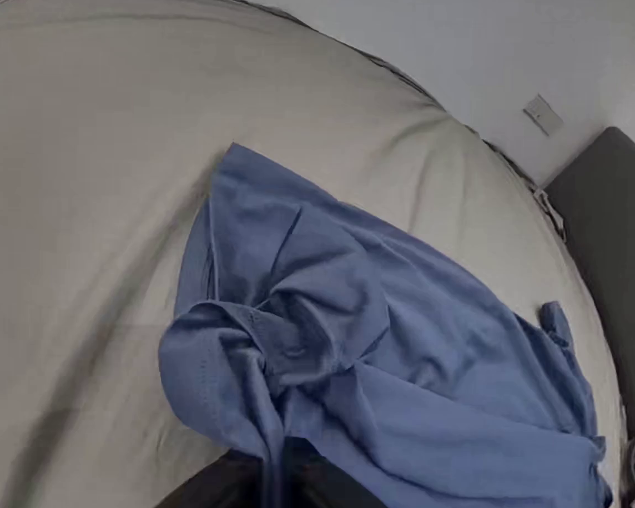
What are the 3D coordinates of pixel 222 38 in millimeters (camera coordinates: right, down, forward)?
(-152, -398, 477)

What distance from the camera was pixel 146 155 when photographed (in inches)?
8.58

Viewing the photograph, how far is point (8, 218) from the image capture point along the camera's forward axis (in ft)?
0.437

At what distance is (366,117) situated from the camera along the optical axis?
1.621 feet

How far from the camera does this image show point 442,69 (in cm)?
96.9

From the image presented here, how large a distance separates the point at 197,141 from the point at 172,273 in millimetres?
139

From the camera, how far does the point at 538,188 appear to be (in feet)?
3.847

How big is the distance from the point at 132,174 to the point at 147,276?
3.47 inches

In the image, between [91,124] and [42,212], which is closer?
[42,212]

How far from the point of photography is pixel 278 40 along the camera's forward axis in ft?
2.010

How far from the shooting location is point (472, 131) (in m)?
1.116

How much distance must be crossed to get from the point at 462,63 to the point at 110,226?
1.207 metres

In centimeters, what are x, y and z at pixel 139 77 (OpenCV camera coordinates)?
(-18.9, -21.0, 28.8)

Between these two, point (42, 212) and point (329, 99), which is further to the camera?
point (329, 99)

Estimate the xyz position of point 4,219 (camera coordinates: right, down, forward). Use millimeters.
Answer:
(-192, -32, 131)

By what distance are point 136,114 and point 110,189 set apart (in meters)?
0.107

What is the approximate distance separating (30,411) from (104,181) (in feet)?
0.518

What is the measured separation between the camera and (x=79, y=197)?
0.168 meters

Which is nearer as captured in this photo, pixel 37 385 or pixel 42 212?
pixel 37 385

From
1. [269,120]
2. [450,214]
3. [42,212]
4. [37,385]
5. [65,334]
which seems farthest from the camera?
[450,214]

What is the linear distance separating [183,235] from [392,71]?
108.7 centimetres

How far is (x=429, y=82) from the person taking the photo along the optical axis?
101.5cm

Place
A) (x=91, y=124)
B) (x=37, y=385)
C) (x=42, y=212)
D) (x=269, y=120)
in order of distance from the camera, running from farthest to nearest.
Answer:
(x=269, y=120)
(x=91, y=124)
(x=42, y=212)
(x=37, y=385)
